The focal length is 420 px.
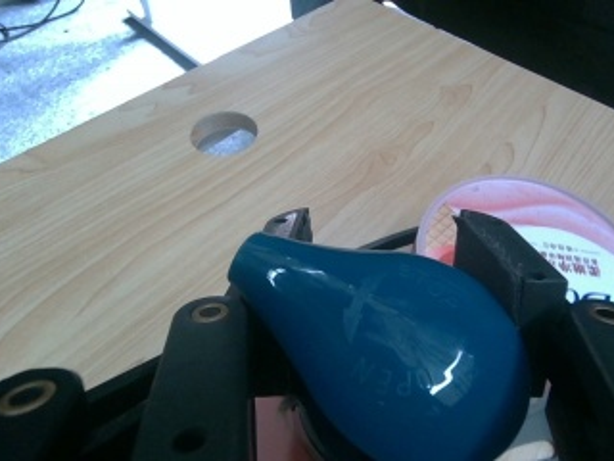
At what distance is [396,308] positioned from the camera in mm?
74

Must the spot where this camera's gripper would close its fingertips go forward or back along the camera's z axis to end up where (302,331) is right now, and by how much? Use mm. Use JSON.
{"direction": "back", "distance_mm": 36}

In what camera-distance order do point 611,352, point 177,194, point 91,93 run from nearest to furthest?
point 611,352
point 177,194
point 91,93

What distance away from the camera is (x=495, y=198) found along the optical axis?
7.17 inches

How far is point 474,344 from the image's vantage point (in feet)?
0.229

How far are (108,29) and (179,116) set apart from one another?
153.2 centimetres

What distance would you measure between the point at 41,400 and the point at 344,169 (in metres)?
0.253

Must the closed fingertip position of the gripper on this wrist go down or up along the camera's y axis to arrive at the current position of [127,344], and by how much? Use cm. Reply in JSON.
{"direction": "down", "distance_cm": 5.1}

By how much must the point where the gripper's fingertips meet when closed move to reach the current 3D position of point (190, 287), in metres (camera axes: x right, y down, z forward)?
(-0.085, 0.024, 0.130)

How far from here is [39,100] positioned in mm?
1326

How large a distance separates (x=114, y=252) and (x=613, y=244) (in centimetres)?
26.1

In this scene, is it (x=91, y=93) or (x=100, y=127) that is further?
(x=91, y=93)

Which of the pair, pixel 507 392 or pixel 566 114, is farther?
pixel 566 114

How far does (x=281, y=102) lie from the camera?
342 mm

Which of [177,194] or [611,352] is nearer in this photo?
[611,352]

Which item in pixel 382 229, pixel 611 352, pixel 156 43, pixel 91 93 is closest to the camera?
pixel 611 352

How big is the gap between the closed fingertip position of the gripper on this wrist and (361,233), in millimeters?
150

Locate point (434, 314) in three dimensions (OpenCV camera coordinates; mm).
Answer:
(23, 15, 73)

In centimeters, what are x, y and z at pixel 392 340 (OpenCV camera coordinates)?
(1.5, 1.9, 7.1)

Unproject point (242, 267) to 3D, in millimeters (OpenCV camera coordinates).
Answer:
(-12, 7, 84)

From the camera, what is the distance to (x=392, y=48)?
0.389 m

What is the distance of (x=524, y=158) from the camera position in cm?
30.0

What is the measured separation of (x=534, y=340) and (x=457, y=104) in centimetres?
30.4

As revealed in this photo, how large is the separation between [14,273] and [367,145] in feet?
0.775

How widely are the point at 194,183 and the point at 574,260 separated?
0.230 m

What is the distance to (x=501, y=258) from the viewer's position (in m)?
0.082

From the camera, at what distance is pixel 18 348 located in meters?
0.224
